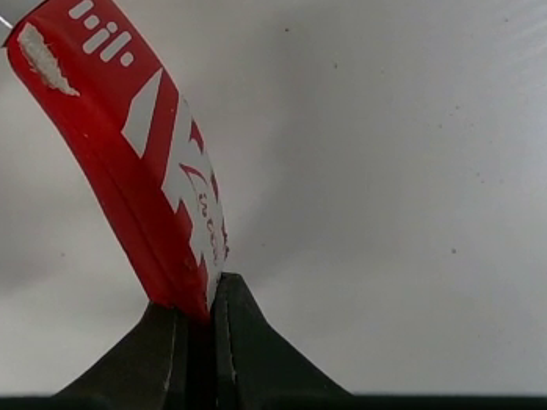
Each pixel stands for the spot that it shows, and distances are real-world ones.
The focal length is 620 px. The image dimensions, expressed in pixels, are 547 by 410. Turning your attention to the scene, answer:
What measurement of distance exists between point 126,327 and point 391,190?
5.55 inches

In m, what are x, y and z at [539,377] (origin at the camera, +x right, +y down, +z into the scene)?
(0.098, 0.064, 0.239)

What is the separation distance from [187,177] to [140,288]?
0.168 m

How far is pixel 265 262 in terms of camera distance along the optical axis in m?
0.246

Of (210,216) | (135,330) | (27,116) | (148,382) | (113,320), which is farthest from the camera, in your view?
(113,320)

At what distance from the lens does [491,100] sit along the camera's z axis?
0.648 ft

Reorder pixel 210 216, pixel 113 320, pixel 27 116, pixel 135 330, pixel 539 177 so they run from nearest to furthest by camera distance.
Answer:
pixel 135 330, pixel 210 216, pixel 539 177, pixel 27 116, pixel 113 320

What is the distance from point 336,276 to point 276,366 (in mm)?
156

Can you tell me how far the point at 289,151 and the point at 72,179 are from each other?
0.094 metres

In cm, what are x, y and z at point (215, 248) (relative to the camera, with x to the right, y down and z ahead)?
(-1.2, 0.8, 12.2)

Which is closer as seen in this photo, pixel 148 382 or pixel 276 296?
pixel 148 382

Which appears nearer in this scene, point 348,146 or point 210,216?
point 210,216

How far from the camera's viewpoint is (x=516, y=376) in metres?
0.241

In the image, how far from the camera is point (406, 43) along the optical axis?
196mm

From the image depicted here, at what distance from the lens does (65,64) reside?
92 millimetres

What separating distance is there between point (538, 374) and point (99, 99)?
0.206 metres

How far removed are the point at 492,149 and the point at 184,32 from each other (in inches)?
4.32

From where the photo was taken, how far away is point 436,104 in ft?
0.663

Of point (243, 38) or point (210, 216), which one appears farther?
point (243, 38)

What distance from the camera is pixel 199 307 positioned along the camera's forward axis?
0.111 metres

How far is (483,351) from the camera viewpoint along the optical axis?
0.785ft

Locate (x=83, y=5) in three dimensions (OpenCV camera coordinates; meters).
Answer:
(-0.032, -0.033, 0.100)

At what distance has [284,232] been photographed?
0.780ft
